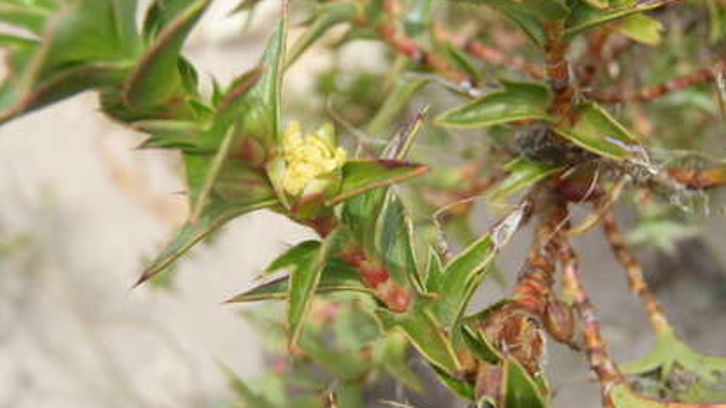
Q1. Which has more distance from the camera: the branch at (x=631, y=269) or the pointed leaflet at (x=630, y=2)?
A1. branch

